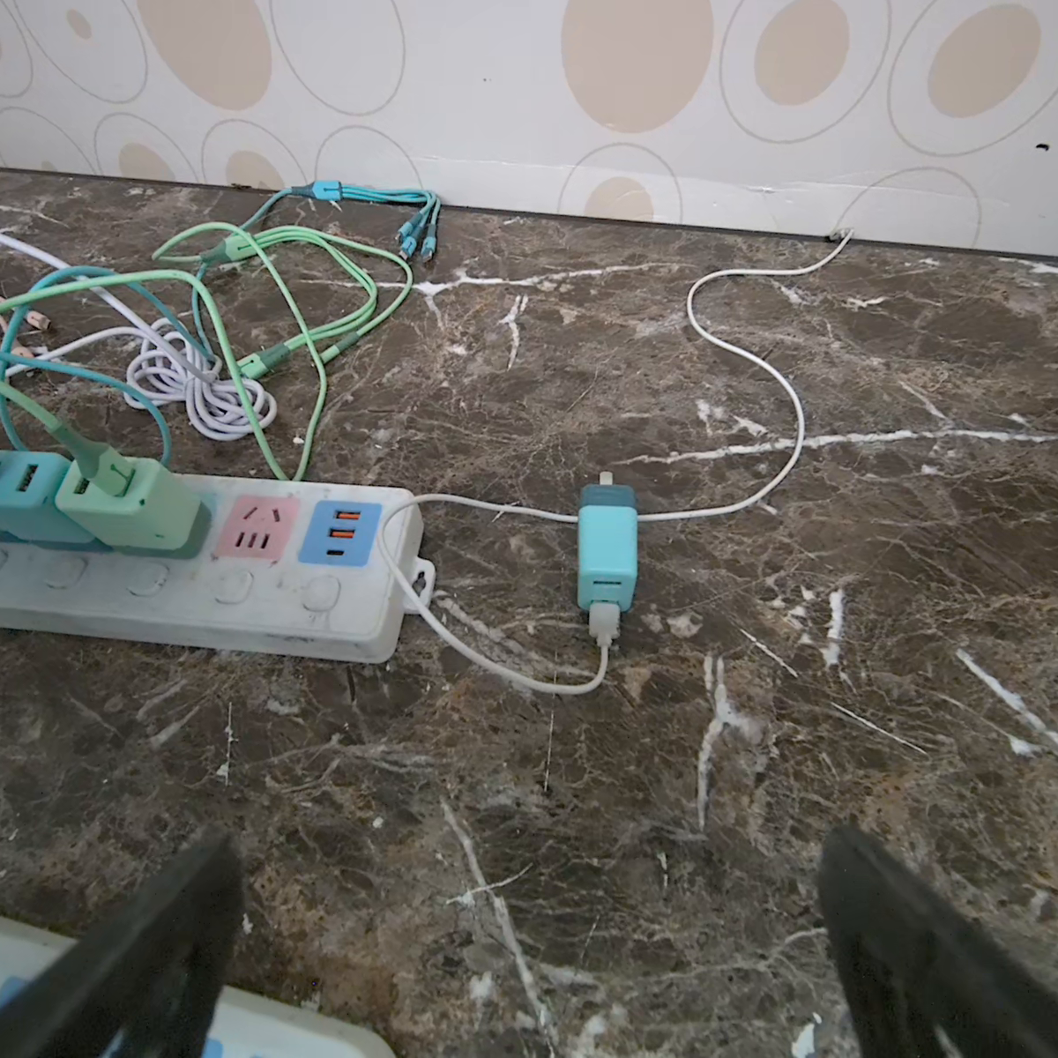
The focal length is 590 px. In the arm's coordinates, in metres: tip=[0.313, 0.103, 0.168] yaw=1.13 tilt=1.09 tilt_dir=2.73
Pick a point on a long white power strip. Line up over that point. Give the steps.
Long white power strip: pixel (286, 585)
Spot straight below the gripper: (546, 926)
Error right in the image ≈ -0.115 m
Error up in the image ≈ 0.123 m
Image right, in the arm's axes = (cos(yaw), sin(yaw)) = (cos(1.13), sin(1.13)) = (0.427, 0.904)
Image up, in the arm's axes = (-sin(yaw), cos(yaw)) = (-0.904, 0.427)
Move = error right · image right + error up · image up = -0.115 · (0.427, 0.904) + 0.123 · (-0.904, 0.427) = (-0.160, -0.051) m
New position = tip + move = (0.313, 0.103) + (-0.160, -0.051) = (0.153, 0.052) m
Length of the move = √((-0.160)² + (-0.051)²) = 0.168 m
Lined up already (within 0.02 m)? 0.168 ≥ 0.02, so no
